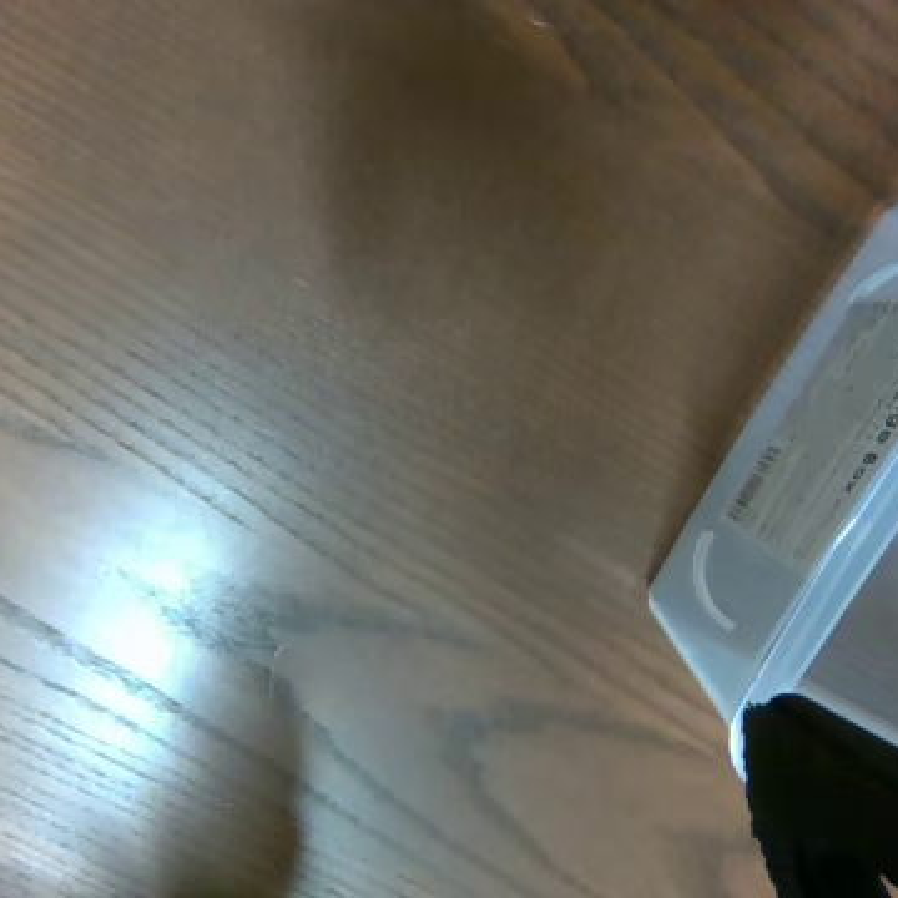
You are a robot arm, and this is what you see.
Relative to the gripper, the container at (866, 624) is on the right.
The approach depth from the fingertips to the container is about 0.17 metres.
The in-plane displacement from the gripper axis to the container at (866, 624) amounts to 0.19 metres right and 0.12 metres down.
